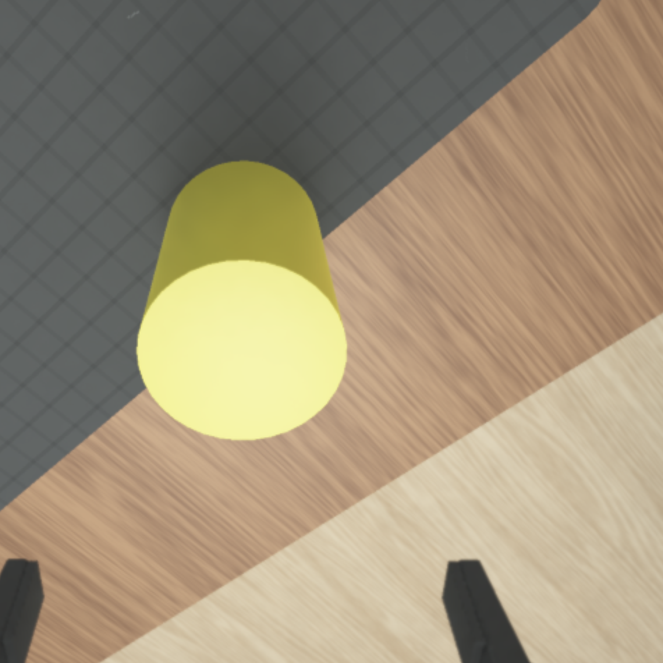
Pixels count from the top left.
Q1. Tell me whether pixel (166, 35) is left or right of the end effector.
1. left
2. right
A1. 1.

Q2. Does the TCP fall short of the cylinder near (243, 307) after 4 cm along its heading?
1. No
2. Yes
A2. 2.

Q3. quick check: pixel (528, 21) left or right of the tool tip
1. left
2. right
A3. 2.

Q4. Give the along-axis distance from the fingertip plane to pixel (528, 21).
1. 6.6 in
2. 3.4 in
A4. 1.

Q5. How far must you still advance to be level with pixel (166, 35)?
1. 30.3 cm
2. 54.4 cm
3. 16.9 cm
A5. 3.

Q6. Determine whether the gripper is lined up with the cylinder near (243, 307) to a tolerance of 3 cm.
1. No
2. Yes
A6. 2.

